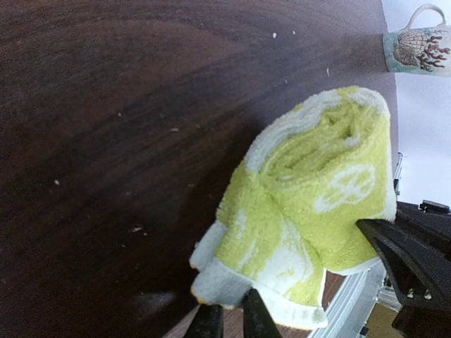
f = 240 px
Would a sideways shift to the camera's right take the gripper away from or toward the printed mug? Toward.
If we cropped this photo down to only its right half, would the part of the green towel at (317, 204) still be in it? Yes.
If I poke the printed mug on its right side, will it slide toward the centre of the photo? Yes.
